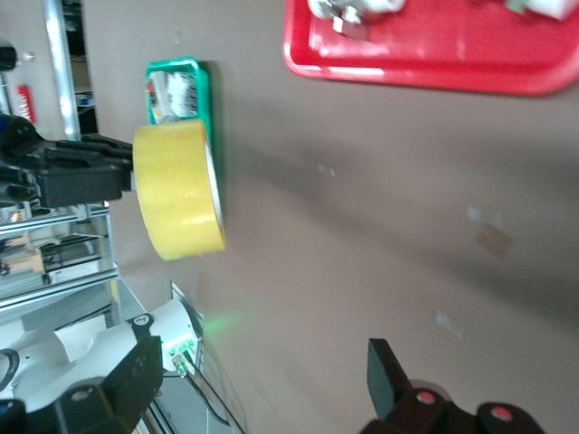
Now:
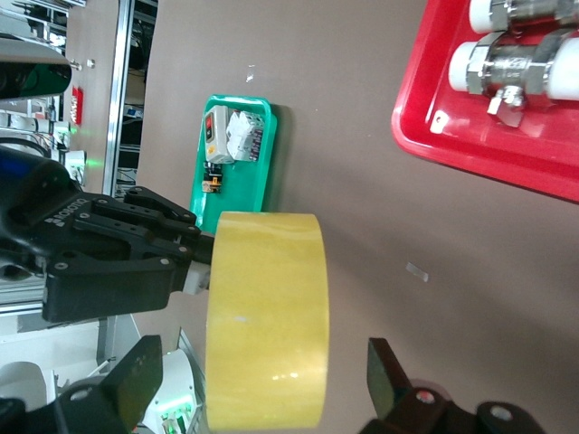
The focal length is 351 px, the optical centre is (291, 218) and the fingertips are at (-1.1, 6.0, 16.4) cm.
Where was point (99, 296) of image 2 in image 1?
[73, 190]
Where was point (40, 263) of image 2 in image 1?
[30, 180]
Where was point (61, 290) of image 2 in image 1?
[49, 186]
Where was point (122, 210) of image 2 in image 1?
[79, 145]
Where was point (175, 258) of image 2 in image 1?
[121, 166]
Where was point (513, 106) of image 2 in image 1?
[355, 23]
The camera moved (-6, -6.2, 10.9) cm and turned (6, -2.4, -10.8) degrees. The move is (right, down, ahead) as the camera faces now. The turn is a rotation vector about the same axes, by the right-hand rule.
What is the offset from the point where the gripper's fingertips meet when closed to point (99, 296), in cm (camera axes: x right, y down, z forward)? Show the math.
Match in image 1: (73, 190)
Lens distortion: small
With the camera's turn undone = (73, 190) rotated by (-6, 2.4, 10.8) degrees = (100, 189)
Parallax in y = 189 - 296 = -107 px
Pixels from centre = 189 - 218 = -29 px
Depth = (focal length * move down - pixels from centre * move ahead) / parallax = (351 * (-6.2) - (-29) * 10.9) / (-107) = (-2176.2 - (-316.1)) / (-107) = -1860.1 / (-107) = 17.4 cm
Right of the camera = (x - centre x) * depth / focal length = (99 - 291) * 17.4 / 351 = -9.5 cm
Down from the camera = (y - centre y) * depth / focal length = (296 - 218) * 17.4 / 351 = 3.9 cm
From the fingertips = (right, down, depth) - fingertips = (-9.5, 3.9, 17.4) - (-1.1, 6.0, 16.4) = (-8.4, -2.1, 1.0) cm
Would closing now pinch that exact spot? no
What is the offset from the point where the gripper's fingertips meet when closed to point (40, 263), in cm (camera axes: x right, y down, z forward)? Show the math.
Match in image 1: (30, 180)
Lens distortion: small
With the camera's turn undone = (30, 180) rotated by (-6, 2.4, 10.8) degrees = (63, 172)
Parallax in y = 172 - 263 = -91 px
Pixels from centre = 172 - 218 = -46 px
Depth = (focal length * move down - pixels from centre * move ahead) / parallax = (351 * (-6.2) - (-46) * 10.9) / (-91) = (-2176.2 - (-501.4)) / (-91) = -1674.8 / (-91) = 18.4 cm
Right of the camera ≈ -13.3 cm
Down from the camera ≈ 2.4 cm
From the fingertips = (right, down, depth) - fingertips = (-13.3, 2.4, 18.4) - (-1.1, 6.0, 16.4) = (-12.2, -3.6, 2.0) cm
Would closing now pinch that exact spot? no
